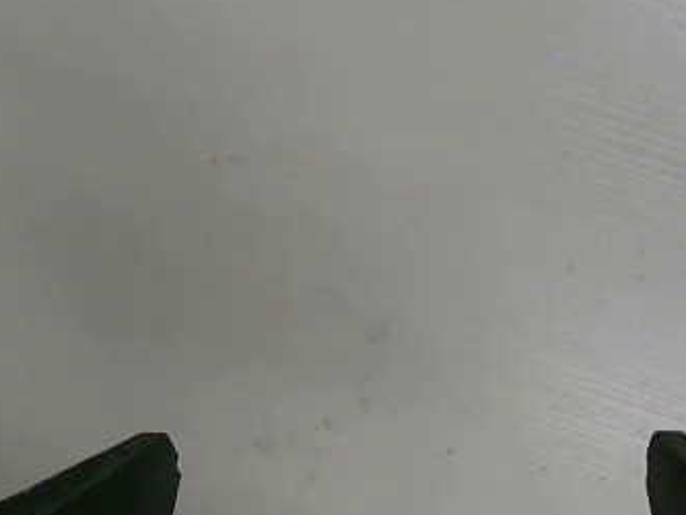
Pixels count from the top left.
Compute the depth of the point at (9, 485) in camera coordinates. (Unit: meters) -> 0.401 m
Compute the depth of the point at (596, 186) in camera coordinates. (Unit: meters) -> 0.313 m
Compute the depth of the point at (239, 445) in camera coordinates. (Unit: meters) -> 0.374 m
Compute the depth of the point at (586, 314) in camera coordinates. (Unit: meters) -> 0.328 m
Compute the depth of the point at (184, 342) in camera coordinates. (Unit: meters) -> 0.363 m
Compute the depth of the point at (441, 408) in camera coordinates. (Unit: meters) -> 0.351 m
